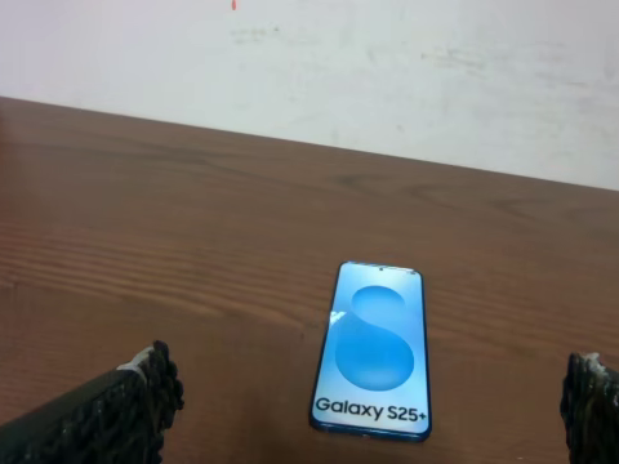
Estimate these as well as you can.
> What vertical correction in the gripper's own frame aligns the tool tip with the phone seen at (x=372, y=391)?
Down 13.6 centimetres
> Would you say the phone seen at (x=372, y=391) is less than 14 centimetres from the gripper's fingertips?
No
